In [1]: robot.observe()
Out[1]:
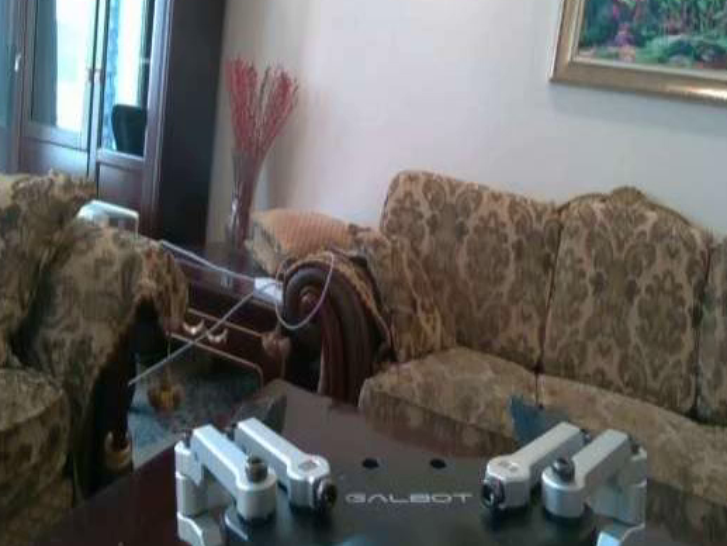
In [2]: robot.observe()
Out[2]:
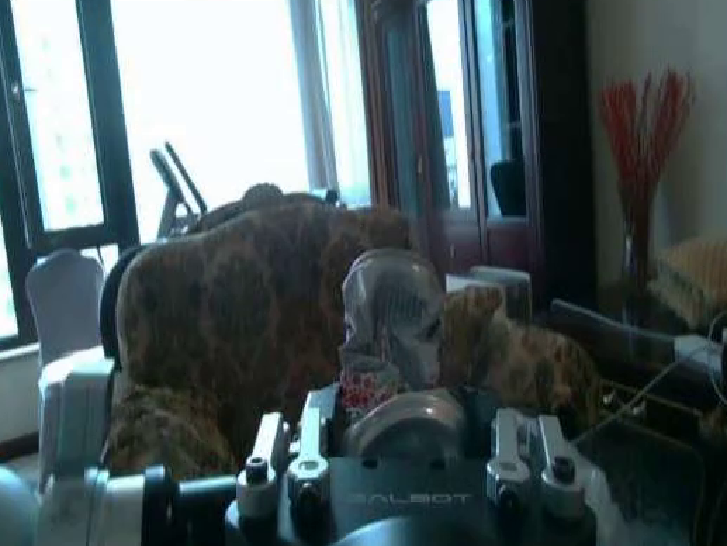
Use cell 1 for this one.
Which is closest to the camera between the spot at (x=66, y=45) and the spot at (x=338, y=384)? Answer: the spot at (x=338, y=384)
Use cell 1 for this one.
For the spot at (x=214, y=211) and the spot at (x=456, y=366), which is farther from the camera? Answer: the spot at (x=214, y=211)
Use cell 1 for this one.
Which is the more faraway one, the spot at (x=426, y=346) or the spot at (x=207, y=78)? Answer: the spot at (x=207, y=78)
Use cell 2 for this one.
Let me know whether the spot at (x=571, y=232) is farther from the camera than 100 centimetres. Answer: yes
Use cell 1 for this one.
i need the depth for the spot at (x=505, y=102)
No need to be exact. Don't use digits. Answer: two hundred fourteen centimetres
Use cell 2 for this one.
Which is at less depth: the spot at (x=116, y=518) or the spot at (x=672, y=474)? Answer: the spot at (x=116, y=518)
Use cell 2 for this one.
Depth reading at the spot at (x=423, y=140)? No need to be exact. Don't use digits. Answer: three hundred eighteen centimetres
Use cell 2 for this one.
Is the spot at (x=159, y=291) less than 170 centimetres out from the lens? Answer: yes
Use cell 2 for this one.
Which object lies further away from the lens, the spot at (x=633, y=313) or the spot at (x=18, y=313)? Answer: the spot at (x=18, y=313)
